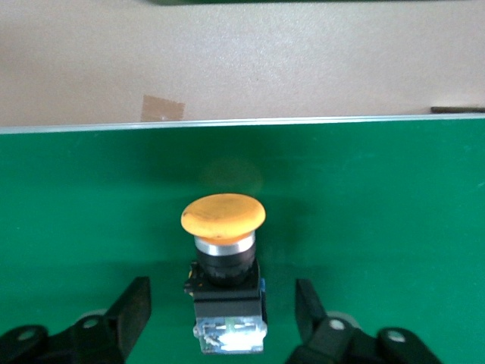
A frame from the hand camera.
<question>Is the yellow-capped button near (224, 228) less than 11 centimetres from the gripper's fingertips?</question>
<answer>Yes.</answer>
